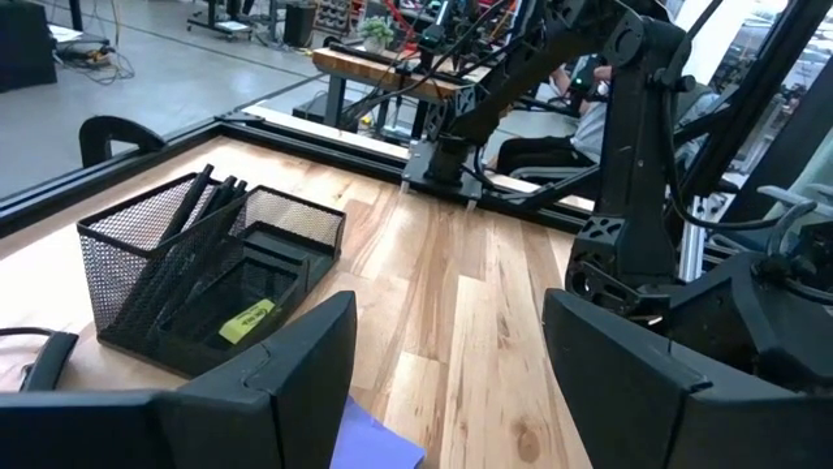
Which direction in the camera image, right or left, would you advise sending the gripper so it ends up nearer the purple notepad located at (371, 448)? left
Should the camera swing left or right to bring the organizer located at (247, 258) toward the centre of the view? left
